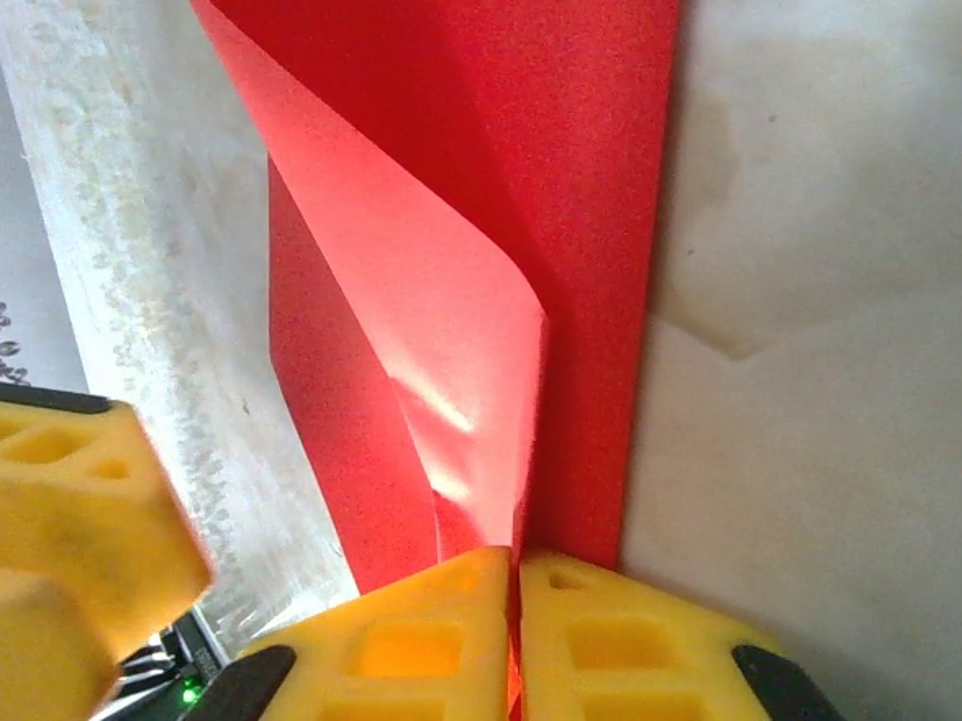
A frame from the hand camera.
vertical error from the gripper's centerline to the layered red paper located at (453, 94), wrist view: up by 6.4 cm
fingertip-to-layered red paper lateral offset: left by 0.8 cm
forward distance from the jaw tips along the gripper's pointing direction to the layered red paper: 2.0 cm
